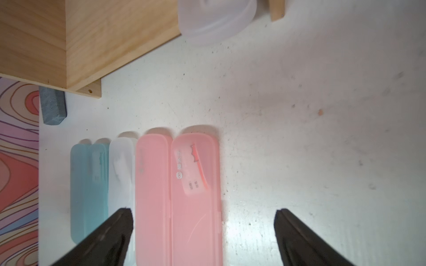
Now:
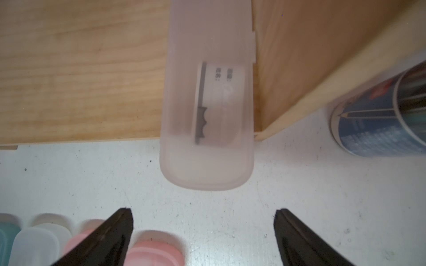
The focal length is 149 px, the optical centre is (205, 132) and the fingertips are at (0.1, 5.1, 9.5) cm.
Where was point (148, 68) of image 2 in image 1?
out of view
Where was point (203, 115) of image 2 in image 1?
out of view
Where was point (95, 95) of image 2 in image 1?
[134, 15]
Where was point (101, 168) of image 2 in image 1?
[150, 92]
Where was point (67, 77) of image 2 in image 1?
[116, 13]
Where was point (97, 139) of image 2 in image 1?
[140, 45]
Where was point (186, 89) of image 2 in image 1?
out of view
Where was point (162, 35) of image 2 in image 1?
out of view
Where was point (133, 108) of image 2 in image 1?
[159, 10]
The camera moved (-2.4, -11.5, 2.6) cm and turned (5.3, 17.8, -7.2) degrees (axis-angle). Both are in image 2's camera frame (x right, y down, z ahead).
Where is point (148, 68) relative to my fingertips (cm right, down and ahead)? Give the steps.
In image 1: out of view, so can't triangulate
Estimated depth ~ 15.6 cm
Right of the camera ~ -5.9 cm
Down from the camera ~ -6.2 cm
Offset = (right, down, depth) - fingertips = (-5.9, -6.2, 15.6) - (0.1, 5.1, 9.5) = (-6.0, -11.3, 6.1) cm
If I closed now, would that point be between the fingertips? no
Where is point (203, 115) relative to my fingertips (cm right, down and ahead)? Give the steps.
In image 1: out of view, so can't triangulate
Estimated depth ~ 12.1 cm
Right of the camera = (x - centre x) * depth / focal length = (203 - 205) * 12.1 / 149 = -0.2 cm
Down from the camera = (y - centre y) * depth / focal length = (115 - 132) * 12.1 / 149 = -1.4 cm
Offset = (right, down, depth) - fingertips = (-0.2, -1.4, 12.1) - (0.1, 5.1, 9.5) = (-0.3, -6.5, 2.6) cm
If I closed now, would that point be between the fingertips? no
